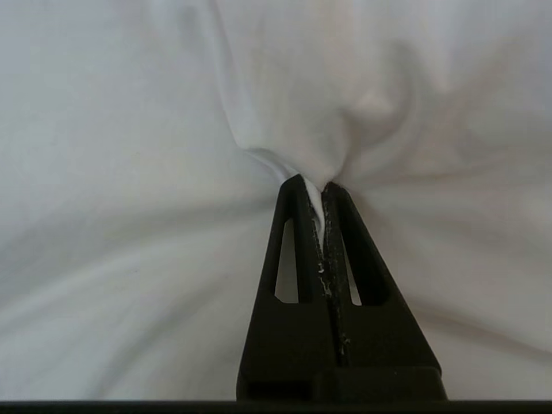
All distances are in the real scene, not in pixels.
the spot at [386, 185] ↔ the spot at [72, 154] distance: 0.130 meters
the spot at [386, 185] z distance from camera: 0.150 meters
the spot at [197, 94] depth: 0.160 meters
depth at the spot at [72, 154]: 0.157 meters
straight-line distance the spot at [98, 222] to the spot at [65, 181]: 0.021 meters
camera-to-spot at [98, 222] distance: 0.158 meters
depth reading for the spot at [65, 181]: 0.155 meters
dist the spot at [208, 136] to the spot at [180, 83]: 0.025 meters
